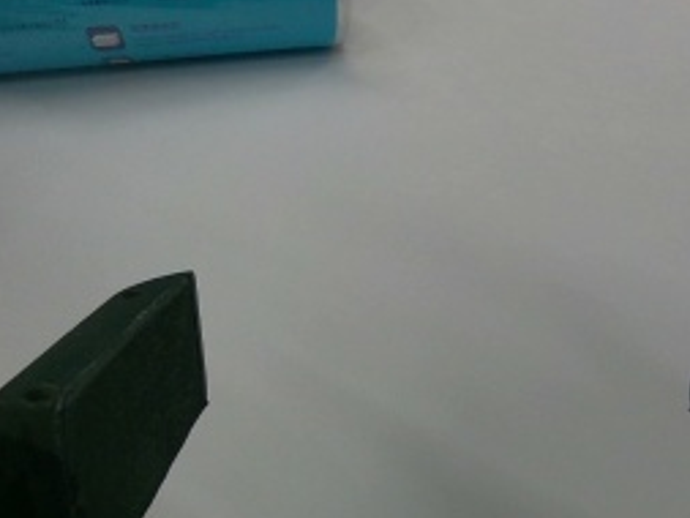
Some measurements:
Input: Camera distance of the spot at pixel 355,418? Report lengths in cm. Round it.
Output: 16
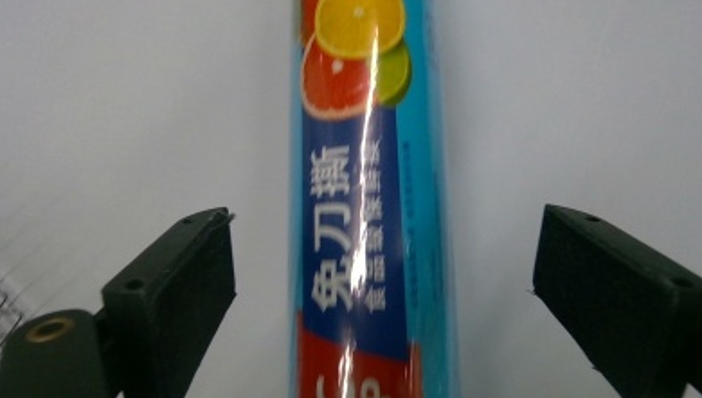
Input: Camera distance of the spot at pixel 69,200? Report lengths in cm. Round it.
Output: 20
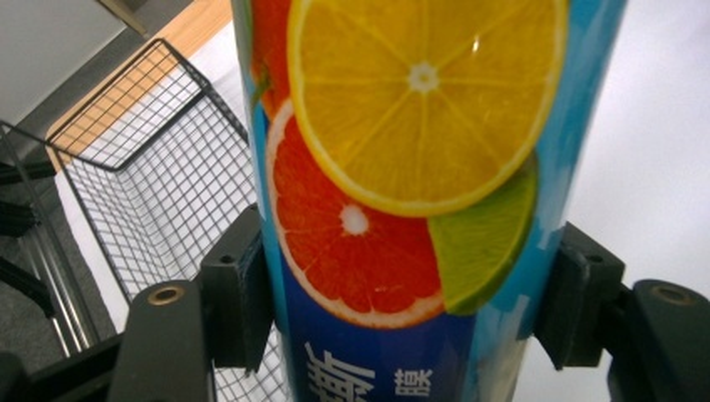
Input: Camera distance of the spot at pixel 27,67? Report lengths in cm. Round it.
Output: 121
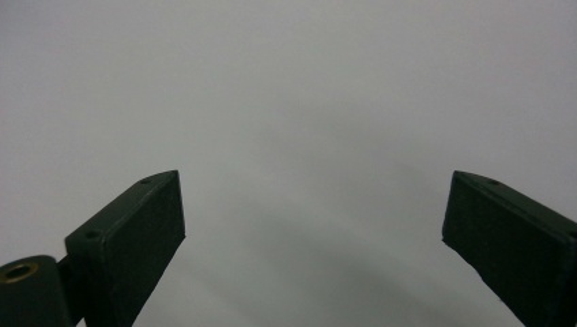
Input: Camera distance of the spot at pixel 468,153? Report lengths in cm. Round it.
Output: 16
